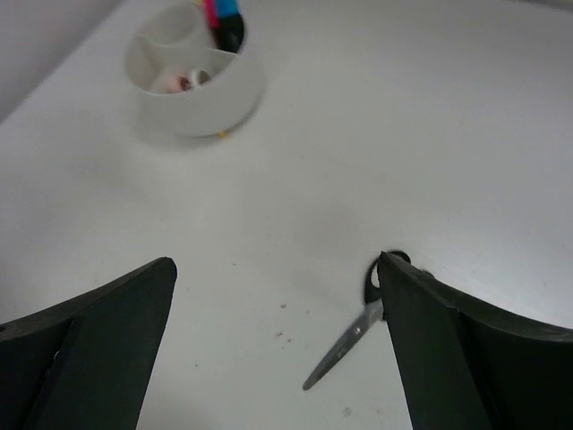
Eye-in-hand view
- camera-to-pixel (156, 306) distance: 0.128 meters
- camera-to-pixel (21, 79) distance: 0.565 meters
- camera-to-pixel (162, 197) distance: 0.425 meters
